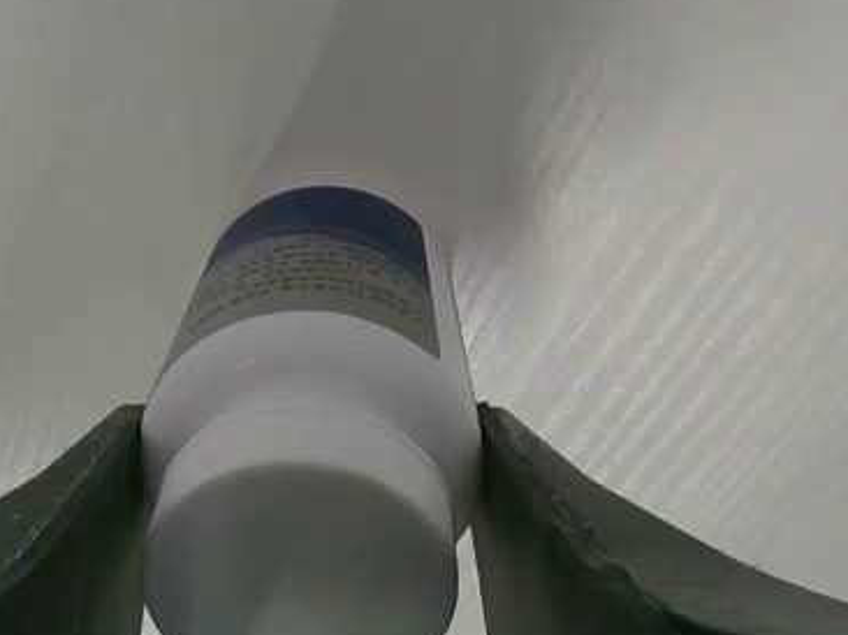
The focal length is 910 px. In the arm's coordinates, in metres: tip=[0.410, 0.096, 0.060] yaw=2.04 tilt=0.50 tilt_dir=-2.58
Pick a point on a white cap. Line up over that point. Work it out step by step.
White cap: pixel (302, 582)
Going straight down, the gripper lands at: (313, 425)
Error right in the picture ≈ 0.002 m
Error up in the picture ≈ 0.001 m
Picture right, in the arm's axes = (cos(yaw), sin(yaw)) = (cos(2.04), sin(2.04)) = (-0.452, 0.892)
Picture up, in the arm's axes = (-sin(yaw), cos(yaw)) = (-0.892, -0.452)
Move = error right × picture right + error up × picture up = 0.002 × (-0.452, 0.892) + 0.001 × (-0.892, -0.452) = (-0.002, 0.001) m
New position = tip + move = (0.410, 0.096) + (-0.002, 0.001) = (0.408, 0.097) m
Length of the move = √((-0.002)² + 0.001²) = 0.002 m
Lined up to begin with (within 0.02 m)? 0.002 < 0.02, so yes
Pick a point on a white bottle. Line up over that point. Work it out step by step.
White bottle: pixel (313, 432)
Going straight down, the gripper lands at: (313, 425)
Error right in the picture ≈ 0.003 m
Error up in the picture ≈ 0.020 m
Picture right, in the arm's axes = (cos(yaw), sin(yaw)) = (cos(2.04), sin(2.04)) = (-0.452, 0.892)
Picture up, in the arm's axes = (-sin(yaw), cos(yaw)) = (-0.892, -0.452)
Move = error right × picture right + error up × picture up = 0.003 × (-0.452, 0.892) + 0.020 × (-0.892, -0.452) = (-0.019, -0.006) m
New position = tip + move = (0.410, 0.096) + (-0.019, -0.006) = (0.391, 0.090) m
Length of the move = √((-0.019)² + (-0.006)²) = 0.01992 m
Lined up to begin with (within 0.02 m)? 0.01992 < 0.02, so yes
